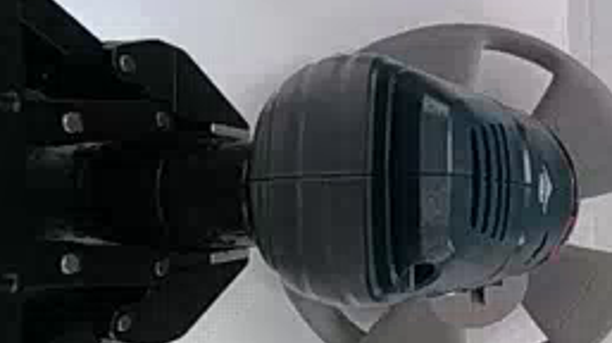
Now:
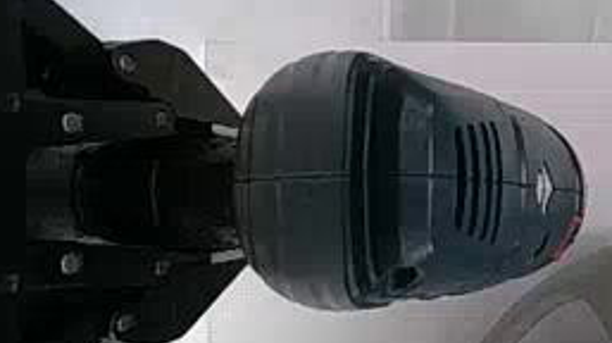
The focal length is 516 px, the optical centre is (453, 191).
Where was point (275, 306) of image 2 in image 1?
hidden
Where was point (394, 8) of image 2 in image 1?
out of view
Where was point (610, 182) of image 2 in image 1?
[370, 6]
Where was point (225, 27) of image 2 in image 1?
out of view
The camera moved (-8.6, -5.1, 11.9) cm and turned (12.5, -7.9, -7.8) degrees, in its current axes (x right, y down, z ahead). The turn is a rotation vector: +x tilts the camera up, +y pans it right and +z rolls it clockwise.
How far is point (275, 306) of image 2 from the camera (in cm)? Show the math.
Match in image 1: hidden, so can't triangulate
Estimated depth: about 32.0 cm
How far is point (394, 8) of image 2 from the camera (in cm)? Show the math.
Match in image 1: out of view, so can't triangulate
Estimated depth: about 86.5 cm
